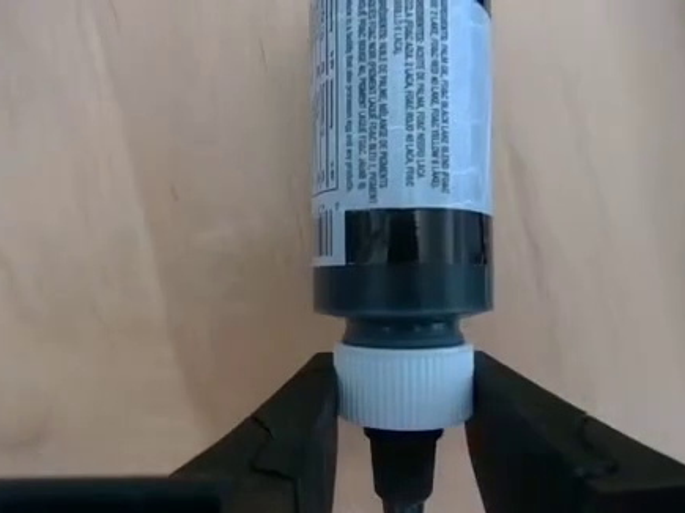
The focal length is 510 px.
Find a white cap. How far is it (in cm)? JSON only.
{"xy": [405, 387], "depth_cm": 8.7}
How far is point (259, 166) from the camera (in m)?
0.129
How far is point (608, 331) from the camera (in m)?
0.137
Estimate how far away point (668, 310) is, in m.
0.138
